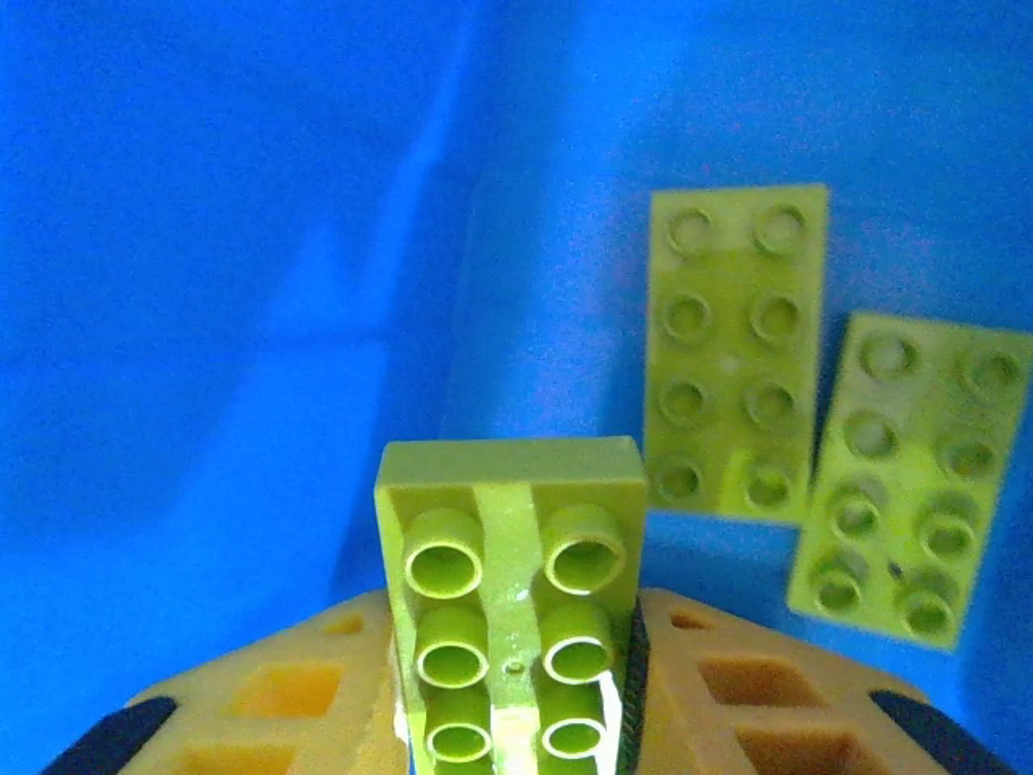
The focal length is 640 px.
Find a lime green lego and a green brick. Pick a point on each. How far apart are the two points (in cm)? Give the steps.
Lime green lego: at (510, 540), depth: about 7.6 cm
Green brick: at (736, 254), depth: about 11.9 cm
Gap across the image: about 6.1 cm
Depth gap = 11.9 - 7.6 = 4.3 cm
Total distance = sqrt(gap across the image^2 + depth gap^2) = sqrt(6.1^2 + 4.3^2) = 7.5 cm
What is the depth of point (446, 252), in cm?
14.5
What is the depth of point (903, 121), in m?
0.123
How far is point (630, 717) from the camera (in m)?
0.079
